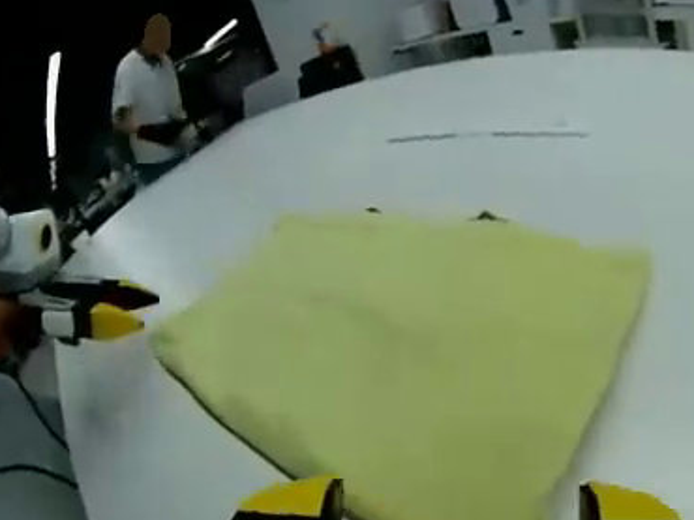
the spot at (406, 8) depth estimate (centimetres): 232.8
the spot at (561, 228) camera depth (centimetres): 24.9
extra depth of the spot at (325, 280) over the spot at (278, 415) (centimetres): 9.2
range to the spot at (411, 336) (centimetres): 21.9
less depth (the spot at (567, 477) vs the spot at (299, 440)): spot at (567, 477)
